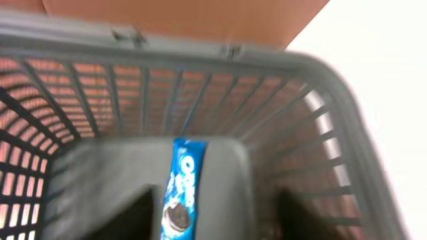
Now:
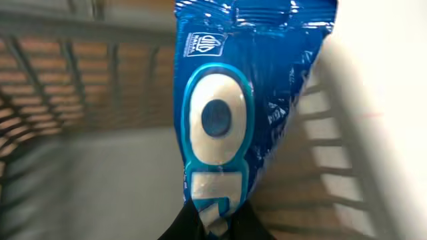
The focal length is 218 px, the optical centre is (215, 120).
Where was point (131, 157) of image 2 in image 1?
[158, 160]
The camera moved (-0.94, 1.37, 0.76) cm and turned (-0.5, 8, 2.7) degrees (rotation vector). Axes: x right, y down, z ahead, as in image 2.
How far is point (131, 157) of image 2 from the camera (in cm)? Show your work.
In image 1: (158, 160)
Lens distortion: small
Corrected for the turn = (158, 160) rotated by (0.5, -8, -2.7) degrees = (126, 163)
Parallax in y = 163 − 157 = 6 px, too small to triangulate
Depth by eye ≈ 37.2 cm
